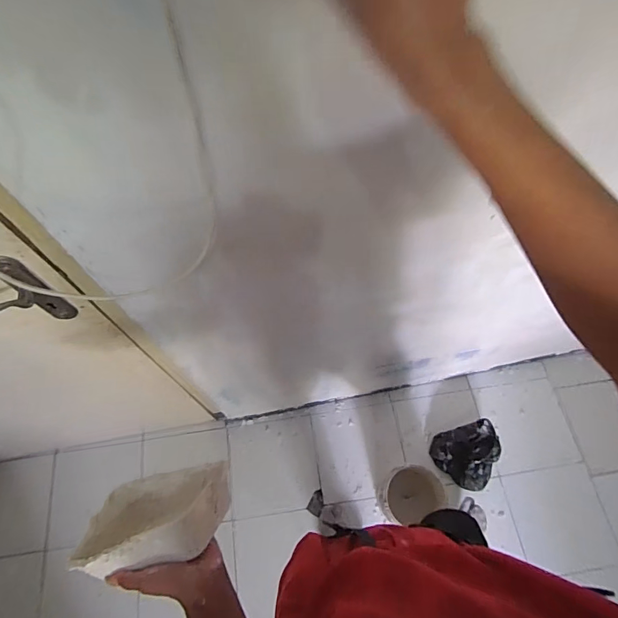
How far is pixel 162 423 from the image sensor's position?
1.543 metres

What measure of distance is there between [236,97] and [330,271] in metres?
0.331

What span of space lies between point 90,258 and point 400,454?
48.33 inches

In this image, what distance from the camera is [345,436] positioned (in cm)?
149.1

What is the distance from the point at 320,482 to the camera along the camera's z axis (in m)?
1.423

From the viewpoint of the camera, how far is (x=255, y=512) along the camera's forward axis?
1.405 meters

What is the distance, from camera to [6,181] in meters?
0.400

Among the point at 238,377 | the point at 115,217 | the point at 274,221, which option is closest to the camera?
the point at 115,217

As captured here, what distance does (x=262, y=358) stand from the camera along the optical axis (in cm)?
102.6

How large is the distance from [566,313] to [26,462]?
1728 mm

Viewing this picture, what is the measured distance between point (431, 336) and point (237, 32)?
3.181ft

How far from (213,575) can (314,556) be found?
0.550 feet

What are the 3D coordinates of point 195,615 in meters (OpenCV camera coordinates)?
(-0.123, 0.332, 0.450)

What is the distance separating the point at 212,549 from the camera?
48.0cm

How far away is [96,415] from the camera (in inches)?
57.00

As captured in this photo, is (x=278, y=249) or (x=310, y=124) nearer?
(x=310, y=124)

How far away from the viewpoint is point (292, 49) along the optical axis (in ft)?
1.100

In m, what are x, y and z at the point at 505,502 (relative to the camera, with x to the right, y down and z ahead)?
(0.654, 0.645, 1.386)

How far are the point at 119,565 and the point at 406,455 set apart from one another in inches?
44.30

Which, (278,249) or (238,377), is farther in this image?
(238,377)

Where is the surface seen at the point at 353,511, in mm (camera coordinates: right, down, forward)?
(147, 670, 1379)

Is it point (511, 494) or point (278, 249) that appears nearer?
point (278, 249)

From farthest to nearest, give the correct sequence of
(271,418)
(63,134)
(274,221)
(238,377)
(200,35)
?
1. (271,418)
2. (238,377)
3. (274,221)
4. (63,134)
5. (200,35)
